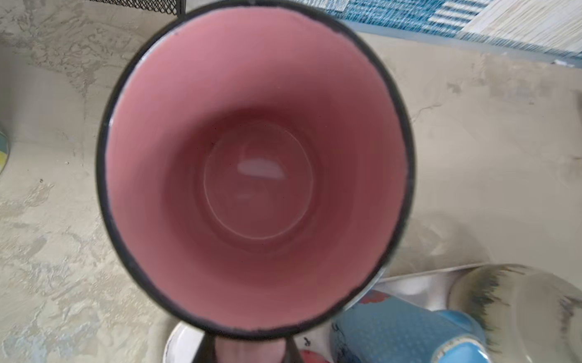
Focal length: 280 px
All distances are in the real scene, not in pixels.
- What is the Euclidean distance between the spot at (405, 175) and the spot at (526, 145)?
- 47.9 centimetres.
- What's the camera's distance to the spot at (33, 114)?
- 23.2 centimetres.
- closest to cam between the spot at (526, 145) and the spot at (438, 283)?
- The spot at (438, 283).
- From where this photo was taken, how far away is the spot at (405, 175)?
- 7.9 centimetres.
- Can you tell how far the spot at (107, 60) is from the camera?
- 26.8 centimetres.
